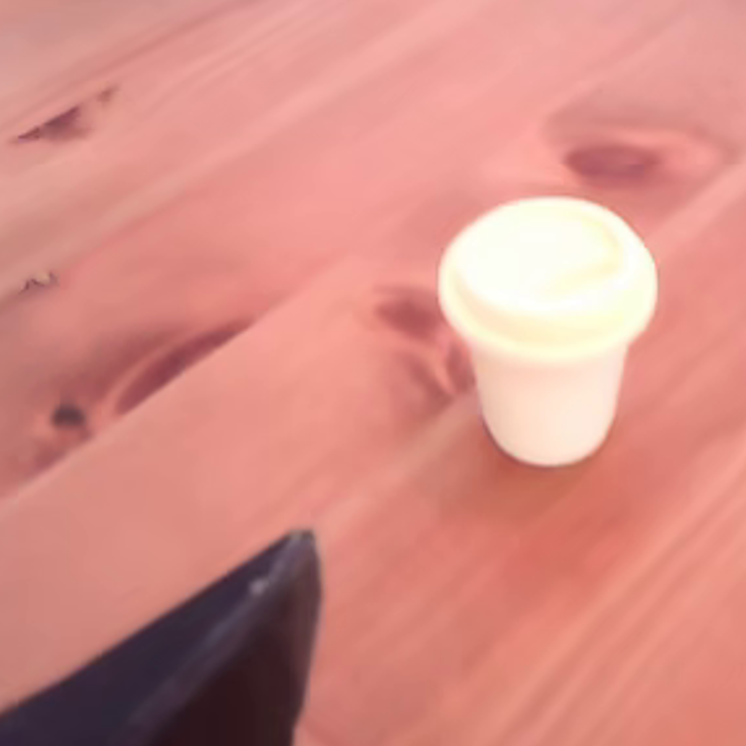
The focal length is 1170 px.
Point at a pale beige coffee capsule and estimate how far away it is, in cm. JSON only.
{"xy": [546, 283], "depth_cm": 19.3}
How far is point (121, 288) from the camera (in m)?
0.253
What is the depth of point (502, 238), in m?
0.201
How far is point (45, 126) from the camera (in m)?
0.294
